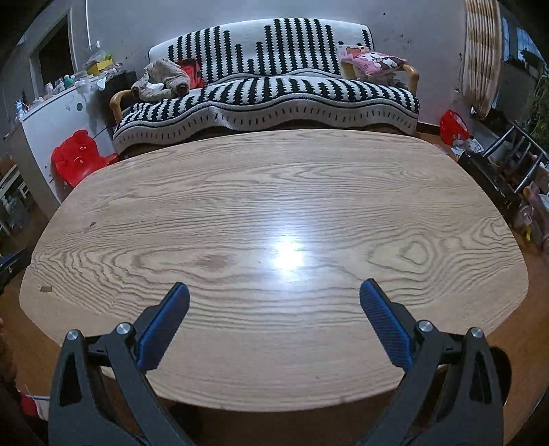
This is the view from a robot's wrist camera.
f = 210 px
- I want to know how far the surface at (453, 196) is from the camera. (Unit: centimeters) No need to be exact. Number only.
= 30
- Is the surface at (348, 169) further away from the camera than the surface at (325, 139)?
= no
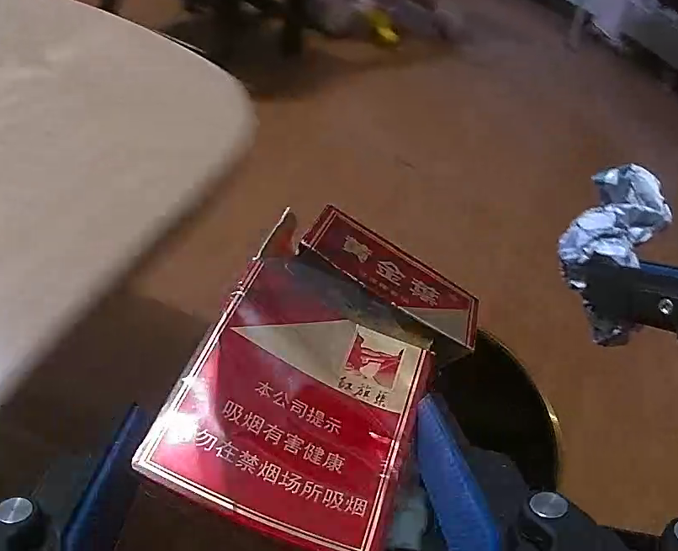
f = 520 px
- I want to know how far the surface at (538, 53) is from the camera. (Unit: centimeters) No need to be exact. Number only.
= 196
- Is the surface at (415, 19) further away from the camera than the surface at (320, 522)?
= yes
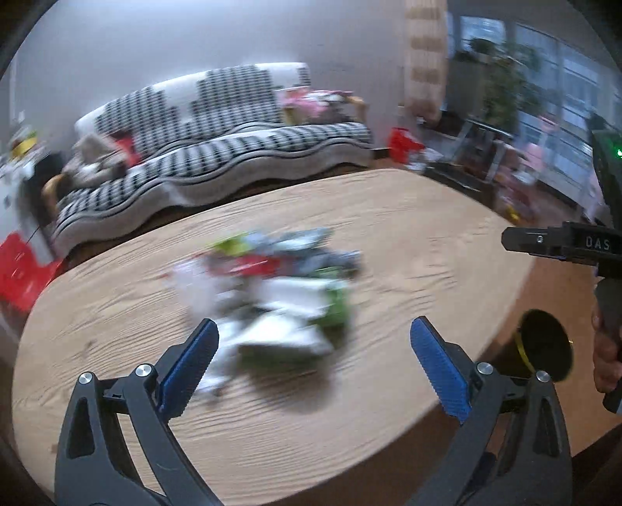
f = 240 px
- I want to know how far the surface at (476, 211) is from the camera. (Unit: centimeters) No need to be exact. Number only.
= 49
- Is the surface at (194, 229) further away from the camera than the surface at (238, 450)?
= yes
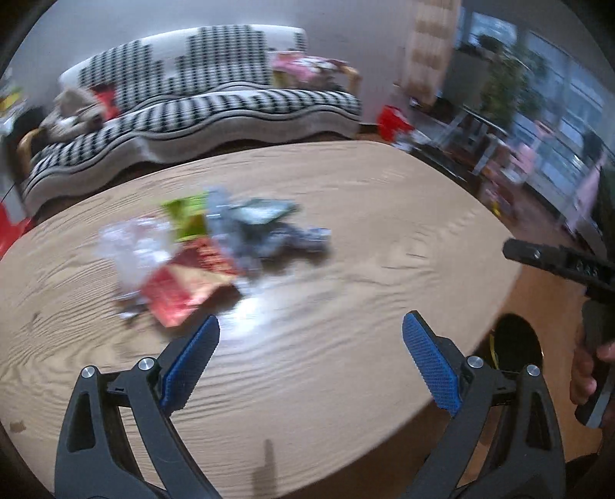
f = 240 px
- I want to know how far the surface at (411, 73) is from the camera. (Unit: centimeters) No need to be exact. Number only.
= 168
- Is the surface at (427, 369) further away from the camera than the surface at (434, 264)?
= no
